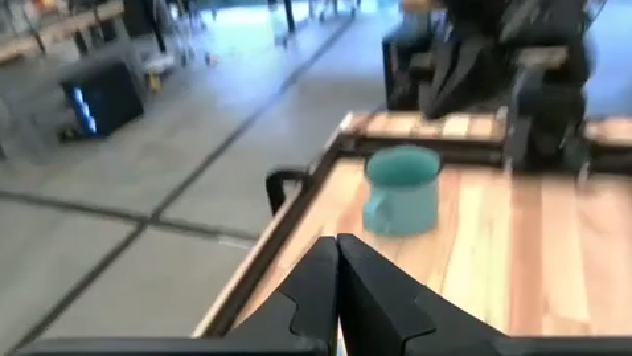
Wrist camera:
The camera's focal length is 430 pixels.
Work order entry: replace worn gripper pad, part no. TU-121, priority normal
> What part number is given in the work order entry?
TU-121
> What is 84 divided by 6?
14
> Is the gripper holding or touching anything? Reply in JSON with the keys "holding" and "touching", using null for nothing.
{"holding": null, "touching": null}
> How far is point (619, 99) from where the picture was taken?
2.47 m
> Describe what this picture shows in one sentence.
A blurry view past a dark gripper shows a teal mug on a striped wooden tabletop, with black equipment behind it and a grey floor with dark lines to the left.
